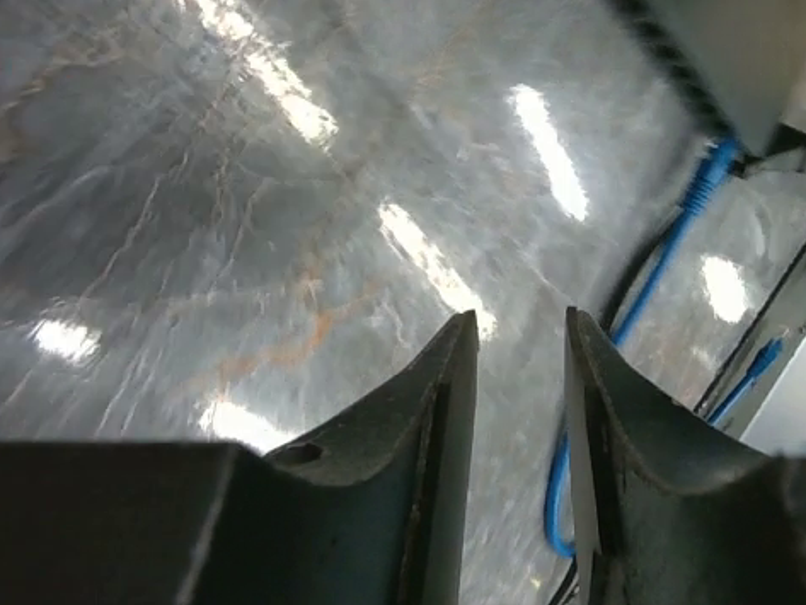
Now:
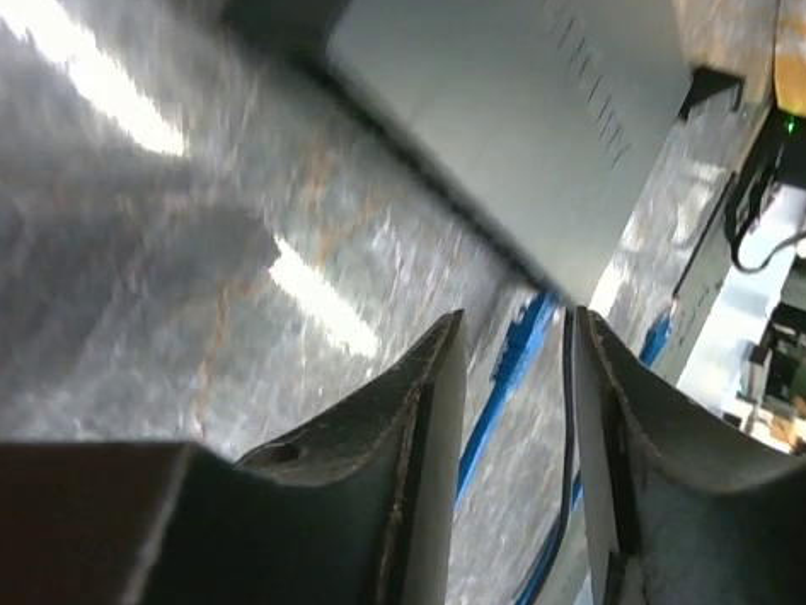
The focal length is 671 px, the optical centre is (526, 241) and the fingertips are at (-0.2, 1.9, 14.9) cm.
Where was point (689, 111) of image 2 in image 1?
[745, 169]
